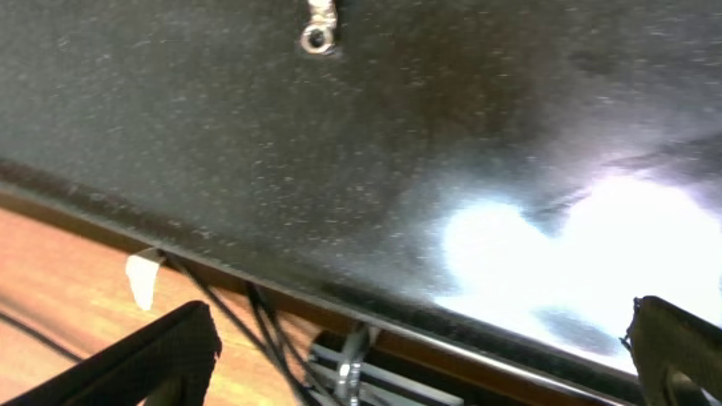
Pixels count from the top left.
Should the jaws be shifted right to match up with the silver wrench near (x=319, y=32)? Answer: No
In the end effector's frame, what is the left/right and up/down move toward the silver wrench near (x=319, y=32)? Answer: Left: 6.7 cm; up: 3.2 cm
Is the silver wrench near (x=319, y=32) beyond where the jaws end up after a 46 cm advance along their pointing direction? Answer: No
